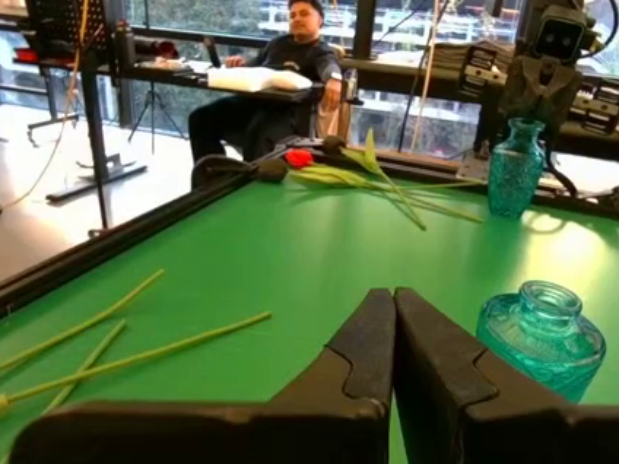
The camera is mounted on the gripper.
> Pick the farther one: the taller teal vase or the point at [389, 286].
the taller teal vase
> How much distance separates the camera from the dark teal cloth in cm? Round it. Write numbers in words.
no dark teal cloth visible
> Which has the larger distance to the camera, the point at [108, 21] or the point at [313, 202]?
the point at [108, 21]
